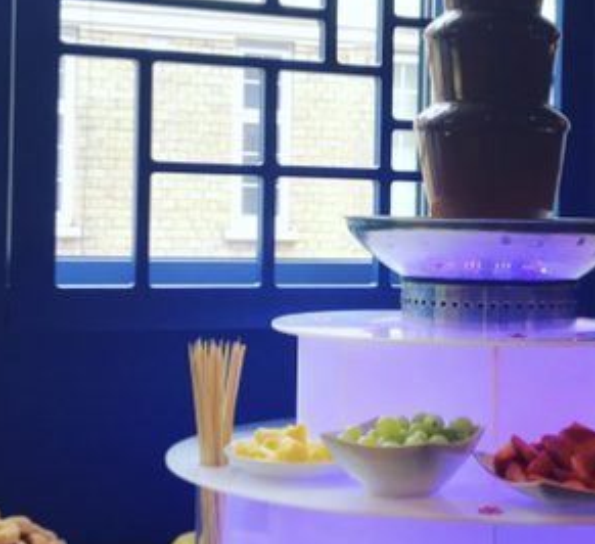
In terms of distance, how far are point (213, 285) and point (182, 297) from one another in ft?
0.32

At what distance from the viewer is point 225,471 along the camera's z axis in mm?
1917

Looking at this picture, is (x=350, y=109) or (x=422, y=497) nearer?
(x=422, y=497)

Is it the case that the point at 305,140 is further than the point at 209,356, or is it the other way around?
the point at 305,140

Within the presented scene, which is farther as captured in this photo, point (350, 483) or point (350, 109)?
point (350, 109)

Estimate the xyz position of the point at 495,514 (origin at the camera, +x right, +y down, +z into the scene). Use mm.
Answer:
(236, 288, 1684)

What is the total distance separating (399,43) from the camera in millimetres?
2651

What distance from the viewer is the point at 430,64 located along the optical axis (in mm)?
2048

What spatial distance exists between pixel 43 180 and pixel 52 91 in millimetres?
146

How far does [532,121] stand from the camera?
6.47 feet

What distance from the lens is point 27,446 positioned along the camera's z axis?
2355 millimetres

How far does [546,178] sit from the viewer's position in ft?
6.59

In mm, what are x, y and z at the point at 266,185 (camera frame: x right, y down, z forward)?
(-53, -152, 2480)

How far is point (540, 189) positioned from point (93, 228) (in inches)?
33.2

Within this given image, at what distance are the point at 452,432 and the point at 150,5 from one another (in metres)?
1.01

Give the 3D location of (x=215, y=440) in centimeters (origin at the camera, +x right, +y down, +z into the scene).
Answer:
(-11, 23, 196)

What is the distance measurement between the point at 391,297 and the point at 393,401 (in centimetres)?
72

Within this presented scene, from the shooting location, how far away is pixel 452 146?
1.98 m

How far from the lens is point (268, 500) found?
70.2 inches

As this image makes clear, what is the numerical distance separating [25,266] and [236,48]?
0.57 meters

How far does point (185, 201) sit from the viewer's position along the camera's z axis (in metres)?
2.56
